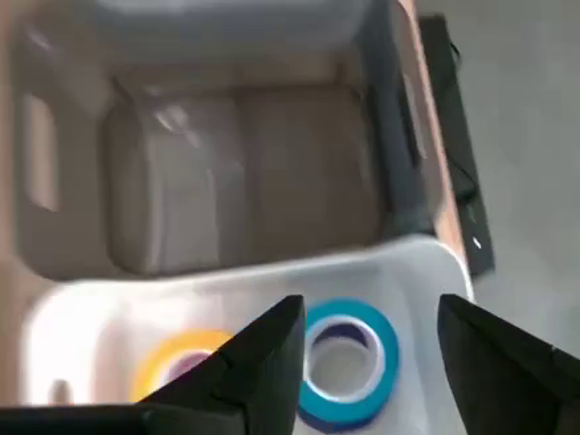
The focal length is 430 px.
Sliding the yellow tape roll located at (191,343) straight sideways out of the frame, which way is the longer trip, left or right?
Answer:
right
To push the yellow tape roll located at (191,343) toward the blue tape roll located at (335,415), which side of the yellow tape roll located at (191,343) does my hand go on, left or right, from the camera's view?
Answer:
left
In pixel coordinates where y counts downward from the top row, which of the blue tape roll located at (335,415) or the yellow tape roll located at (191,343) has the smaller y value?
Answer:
the yellow tape roll
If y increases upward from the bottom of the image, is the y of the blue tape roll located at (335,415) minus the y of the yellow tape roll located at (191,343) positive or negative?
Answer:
negative
